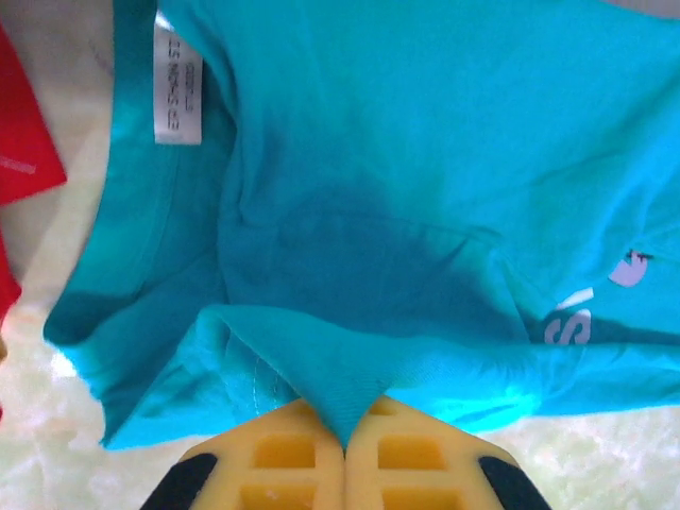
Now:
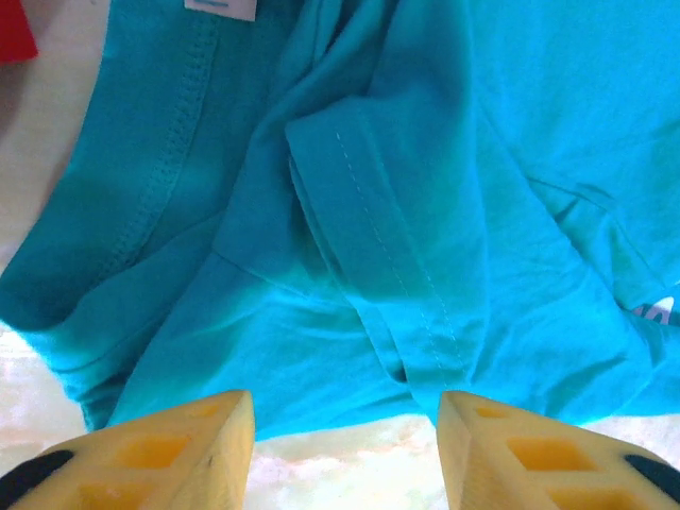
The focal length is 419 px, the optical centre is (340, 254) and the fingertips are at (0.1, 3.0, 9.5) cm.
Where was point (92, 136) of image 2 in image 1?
[102, 225]
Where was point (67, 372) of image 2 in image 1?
[89, 377]
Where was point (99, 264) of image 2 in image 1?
[110, 304]
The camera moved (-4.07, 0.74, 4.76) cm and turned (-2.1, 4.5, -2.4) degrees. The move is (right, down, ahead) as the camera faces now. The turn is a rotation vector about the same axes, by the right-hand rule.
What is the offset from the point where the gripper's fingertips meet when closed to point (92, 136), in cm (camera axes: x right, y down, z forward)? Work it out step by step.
In image 1: (102, 225)
Lens distortion: small
Corrected for the turn = (102, 225) rotated by (2.1, -4.5, 2.4) degrees = (57, 196)
Shift in y = 196 - 136 = 60 px
Pixels from centre = 196 - 254 = -58 px
Depth = (focal length · move down - pixels from centre · move ahead) / shift = (419 · 0.74 - (-58) · 4.76) / 60 = (310.06 - (-276.08)) / 60 = 586.14 / 60 = 9.8 cm
Right of the camera = (x - centre x) · depth / focal length = (92 - 340) · 9.8 / 419 = -5.8 cm
Down from the camera = (y - centre y) · depth / focal length = (136 - 254) · 9.8 / 419 = -2.8 cm
From the fingertips = (right, down, depth) - fingertips = (-5.8, -2.8, 9.8) - (0.1, 3.0, 9.5) = (-5.9, -5.8, 0.3) cm
Would closing now pinch that exact spot? no
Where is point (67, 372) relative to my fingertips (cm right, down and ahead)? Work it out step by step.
In image 1: (89, 377)
Lens distortion: small
Corrected for the turn = (89, 377) rotated by (2.1, -4.5, 2.4) degrees = (40, 355)
Shift in x = 40 - 67 = -27 px
Pixels from centre = 40 - 340 = -300 px
Depth = (focal length · move right - pixels from centre · move ahead) / shift = (419 · (-4.07) - (-300) · 4.76) / (-27) = (-1705.33 - (-1428)) / (-27) = -277.33 / (-27) = 10.3 cm
Right of the camera = (x - centre x) · depth / focal length = (67 - 340) · 10.3 / 419 = -6.7 cm
Down from the camera = (y - centre y) · depth / focal length = (372 - 254) · 10.3 / 419 = 2.9 cm
From the fingertips = (right, down, depth) - fingertips = (-6.7, 2.9, 10.3) - (0.1, 3.0, 9.5) = (-6.8, -0.1, 0.8) cm
Would closing now pinch that exact spot? no
